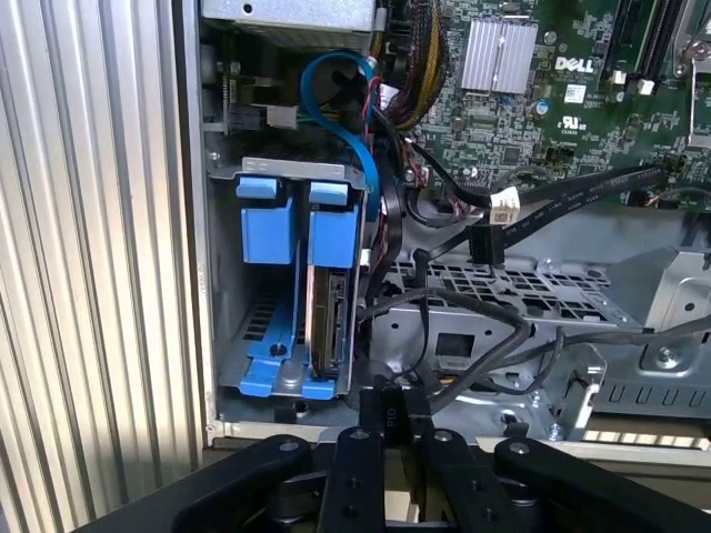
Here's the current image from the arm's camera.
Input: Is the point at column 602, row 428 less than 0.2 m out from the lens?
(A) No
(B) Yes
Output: (A)
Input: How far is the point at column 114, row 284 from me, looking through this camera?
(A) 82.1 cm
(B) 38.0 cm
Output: (B)
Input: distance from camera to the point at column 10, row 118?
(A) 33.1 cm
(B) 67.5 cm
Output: (A)
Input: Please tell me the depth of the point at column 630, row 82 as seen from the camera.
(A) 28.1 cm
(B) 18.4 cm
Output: (A)
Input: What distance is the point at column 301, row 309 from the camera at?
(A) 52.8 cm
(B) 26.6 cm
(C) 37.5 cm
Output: (B)
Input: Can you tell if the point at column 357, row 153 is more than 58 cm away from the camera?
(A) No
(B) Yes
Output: (A)
